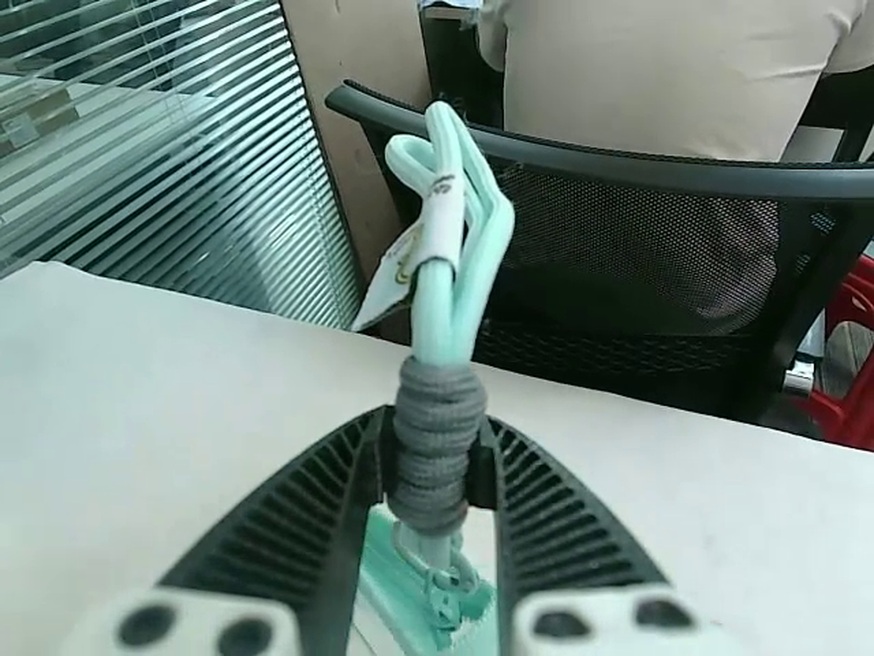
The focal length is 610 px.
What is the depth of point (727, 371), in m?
0.703
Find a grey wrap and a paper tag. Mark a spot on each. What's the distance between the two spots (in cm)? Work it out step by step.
Grey wrap: pixel (441, 399), depth ≈ 12.6 cm
Paper tag: pixel (432, 238), depth ≈ 12.9 cm
Difference in the image plane ≈ 3.4 cm
Depth difference = 12.9 - 12.6 = 0.3 cm
Total distance = √(difference in the image plane² + depth difference²) = √(3.4² + 0.3²) = 3.4 cm
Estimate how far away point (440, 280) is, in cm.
12.7
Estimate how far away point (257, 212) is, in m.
1.121
